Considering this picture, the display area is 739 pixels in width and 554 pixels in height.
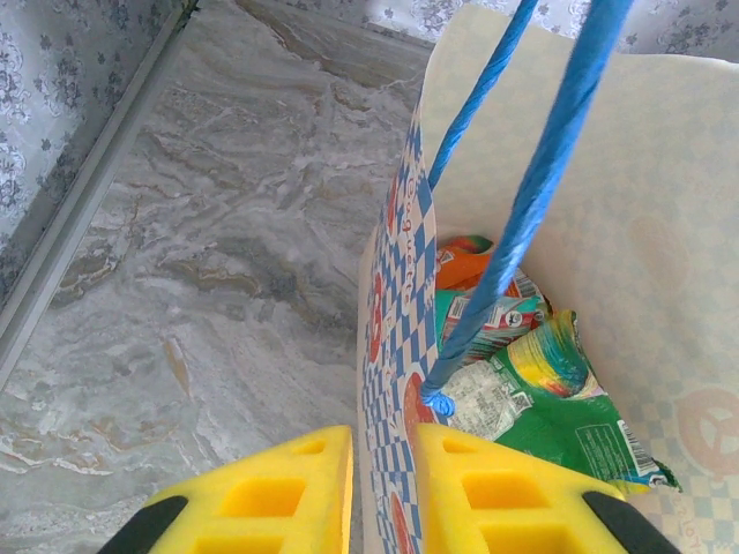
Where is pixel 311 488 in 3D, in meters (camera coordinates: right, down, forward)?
(-0.009, 0.031, 0.065)

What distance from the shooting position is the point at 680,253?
27.3cm

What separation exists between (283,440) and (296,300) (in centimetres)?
12.1

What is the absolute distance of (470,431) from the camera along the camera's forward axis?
0.898ft

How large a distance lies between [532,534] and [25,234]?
1.650 feet

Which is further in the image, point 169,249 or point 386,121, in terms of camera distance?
point 386,121

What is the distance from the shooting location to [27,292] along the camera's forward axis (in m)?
0.382

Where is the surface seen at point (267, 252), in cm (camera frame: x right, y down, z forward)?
(-10.1, -2.4, 42.7)

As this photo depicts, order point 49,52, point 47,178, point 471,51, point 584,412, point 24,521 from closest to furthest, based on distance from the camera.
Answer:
point 471,51 < point 584,412 < point 24,521 < point 49,52 < point 47,178

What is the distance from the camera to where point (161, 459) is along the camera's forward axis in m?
0.344

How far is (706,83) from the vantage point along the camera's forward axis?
22.6cm

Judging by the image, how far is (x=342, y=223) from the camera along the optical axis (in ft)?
1.492

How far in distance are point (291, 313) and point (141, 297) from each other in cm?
12.8

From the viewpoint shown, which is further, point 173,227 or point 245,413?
point 173,227

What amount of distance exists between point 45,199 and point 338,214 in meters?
0.281

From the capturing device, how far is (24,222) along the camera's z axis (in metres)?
0.410

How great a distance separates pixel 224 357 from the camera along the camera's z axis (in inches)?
15.07
